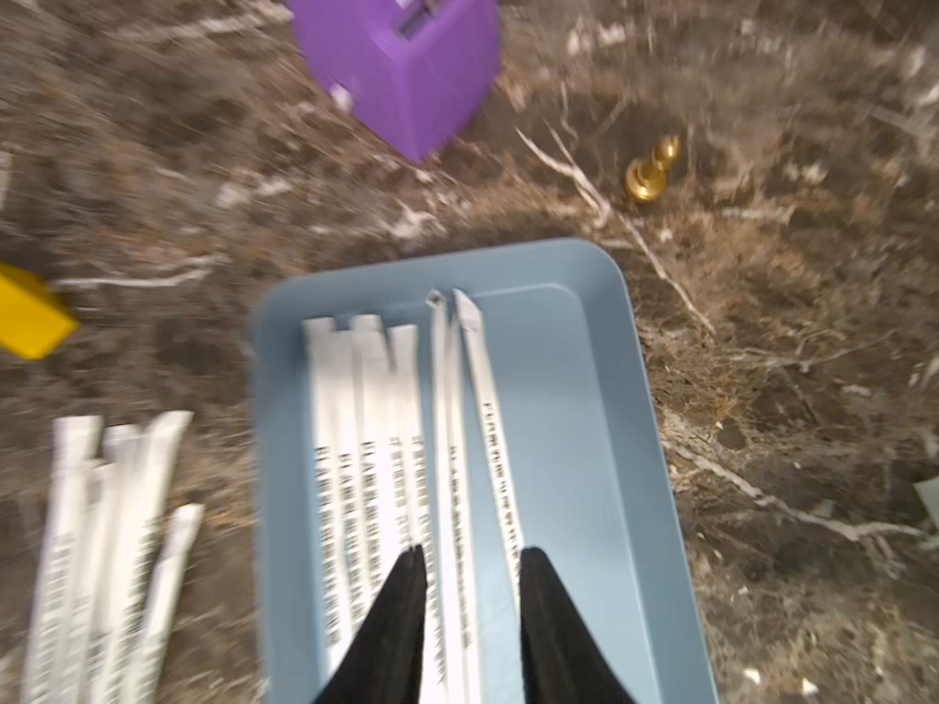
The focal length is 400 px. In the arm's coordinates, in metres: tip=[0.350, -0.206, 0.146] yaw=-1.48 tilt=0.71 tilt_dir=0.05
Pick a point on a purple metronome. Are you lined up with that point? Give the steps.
Purple metronome: at (405, 66)
Going straight down, the gripper lands at: (456, 501)
Gap right in the picture ~ -0.027 m
Gap up in the picture ~ 0.198 m
Picture right, in the arm's axes = (cos(yaw), sin(yaw)) = (cos(-1.48), sin(-1.48)) = (0.091, -0.996)
Picture up, in the arm's axes = (-sin(yaw), cos(yaw)) = (0.996, 0.091)
Move = gap right * picture right + gap up * picture up = -0.027 * (0.091, -0.996) + 0.198 * (0.996, 0.091) = (0.195, 0.045) m
Goal = tip + move = (0.350, -0.206) + (0.195, 0.045) = (0.545, -0.161) m
Distance to move = sqrt(0.195**2 + 0.045**2) = 0.200 m
Lined up (within 0.02 m)? 0.200 >= 0.02, so no
